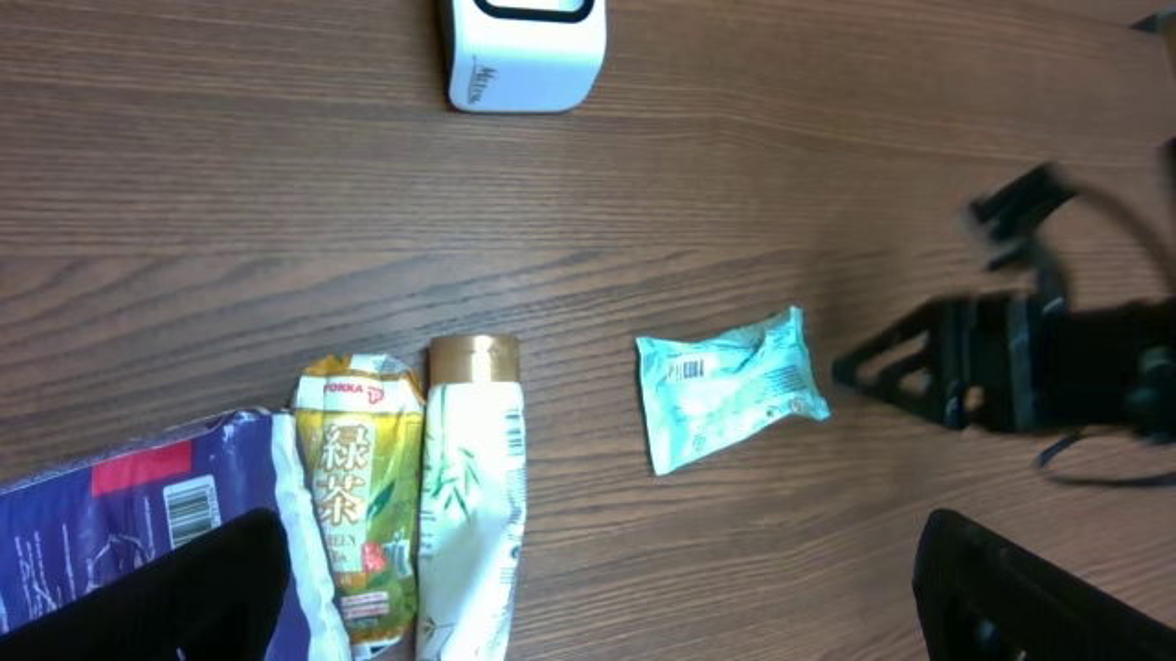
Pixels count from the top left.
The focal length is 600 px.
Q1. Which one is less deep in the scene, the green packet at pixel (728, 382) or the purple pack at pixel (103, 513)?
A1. The purple pack is the nearer one.

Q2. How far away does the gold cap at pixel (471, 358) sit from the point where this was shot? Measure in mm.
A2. That's 304 millimetres.

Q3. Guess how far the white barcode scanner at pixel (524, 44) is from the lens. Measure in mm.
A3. 328 millimetres or so.

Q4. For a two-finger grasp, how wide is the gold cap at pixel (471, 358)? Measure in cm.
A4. I'd estimate 2.4 centimetres.

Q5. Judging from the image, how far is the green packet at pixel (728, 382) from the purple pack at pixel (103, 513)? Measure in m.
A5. Around 0.329 metres, point to point.

